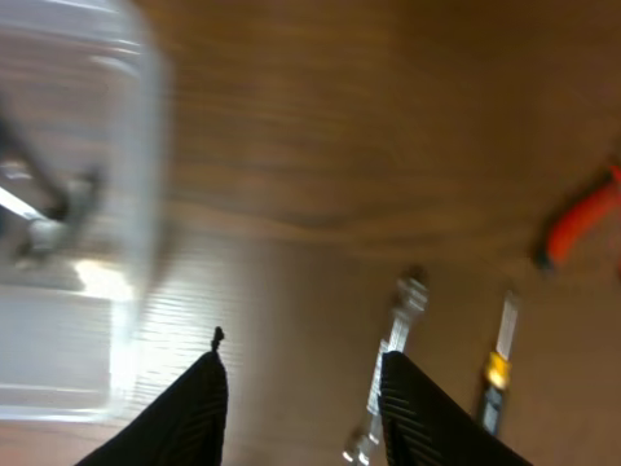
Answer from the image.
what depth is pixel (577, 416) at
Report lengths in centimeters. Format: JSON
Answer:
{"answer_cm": 35.1}
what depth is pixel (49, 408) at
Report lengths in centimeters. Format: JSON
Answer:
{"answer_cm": 30.0}
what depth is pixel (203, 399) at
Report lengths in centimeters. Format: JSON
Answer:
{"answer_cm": 7.4}
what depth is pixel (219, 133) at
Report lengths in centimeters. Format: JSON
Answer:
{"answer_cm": 25.7}
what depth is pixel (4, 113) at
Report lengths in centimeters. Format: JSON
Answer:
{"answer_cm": 24.0}
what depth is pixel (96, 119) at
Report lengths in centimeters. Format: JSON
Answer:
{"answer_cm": 24.7}
